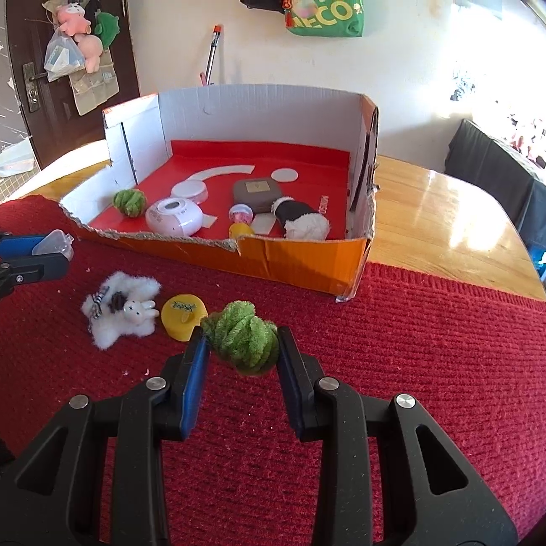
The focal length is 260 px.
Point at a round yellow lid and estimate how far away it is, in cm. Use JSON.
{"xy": [182, 313], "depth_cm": 15.1}
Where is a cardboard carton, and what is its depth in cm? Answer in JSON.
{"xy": [147, 129], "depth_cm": 28.6}
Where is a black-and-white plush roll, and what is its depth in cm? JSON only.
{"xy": [301, 222], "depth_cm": 17.9}
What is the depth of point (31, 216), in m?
0.288
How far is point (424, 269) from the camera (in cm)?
18.0
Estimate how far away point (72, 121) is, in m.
0.892
